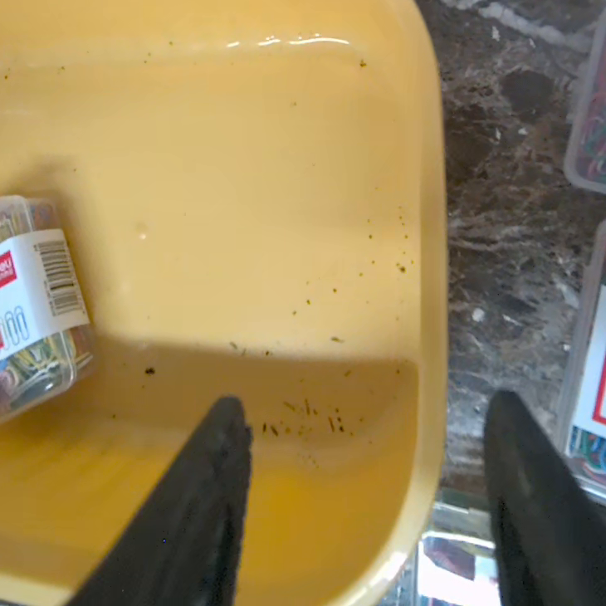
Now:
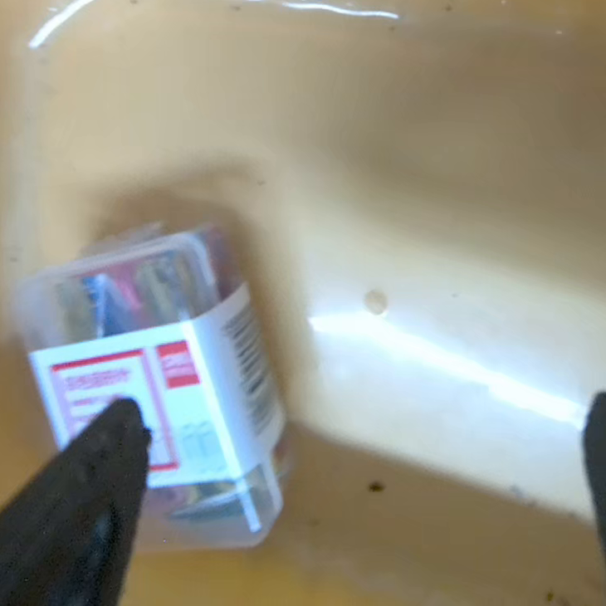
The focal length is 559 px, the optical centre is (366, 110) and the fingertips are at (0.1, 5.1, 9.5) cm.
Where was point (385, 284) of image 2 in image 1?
[145, 218]
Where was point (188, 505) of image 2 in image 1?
[14, 390]
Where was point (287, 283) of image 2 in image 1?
[91, 233]
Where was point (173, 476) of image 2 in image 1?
out of view
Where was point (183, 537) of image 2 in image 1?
[6, 406]
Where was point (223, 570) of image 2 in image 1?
[42, 451]
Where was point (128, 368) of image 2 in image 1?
out of view
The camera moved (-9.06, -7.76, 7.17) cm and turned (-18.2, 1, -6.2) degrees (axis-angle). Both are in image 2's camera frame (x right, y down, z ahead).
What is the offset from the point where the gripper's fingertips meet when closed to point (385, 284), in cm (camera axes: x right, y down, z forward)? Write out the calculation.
Same point in image 1: (145, 218)
Lens distortion: small
Without the rotation = (145, 218) rotated by (18.2, -1, 6.2) degrees = (134, 14)
Disparity in y = 14 - 284 = -270 px
Pixels from centre = 14 - 110 = -96 px
Depth = (focal length * move down - pixels from centre * move ahead) / disparity = (559 * (-7.76) - (-96) * 7.17) / (-270) = (-4337.84 - (-688.32)) / (-270) = -3649.52 / (-270) = 13.5 cm
Right of the camera ≈ 0.5 cm
Down from the camera ≈ 3.9 cm
From the fingertips = (right, down, depth) - fingertips = (0.5, 3.9, 13.5) - (0.1, 5.1, 9.5) = (0.4, -1.2, 4.0) cm
If I closed now, would that point be between the fingertips? no
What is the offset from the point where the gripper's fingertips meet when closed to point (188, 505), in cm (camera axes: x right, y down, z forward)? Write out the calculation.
Same point in image 1: (14, 390)
Lens distortion: small
Without the rotation = (14, 390) rotated by (18.2, -1, 6.2) degrees = (15, 159)
Disparity in y = 159 - 505 = -346 px
Pixels from centre = 159 - 110 = 49 px
Depth = (focal length * move down - pixels from centre * move ahead) / disparity = (559 * (-7.76) - 49 * 7.17) / (-346) = (-4337.84 - 351.33) / (-346) = -4689.17 / (-346) = 13.6 cm
Right of the camera ≈ -4.4 cm
Down from the camera ≈ 9.0 cm
From the fingertips = (right, down, depth) - fingertips = (-4.4, 9.0, 13.6) - (0.1, 5.1, 9.5) = (-4.5, 3.9, 4.1) cm
If I closed now, would that point be between the fingertips? no
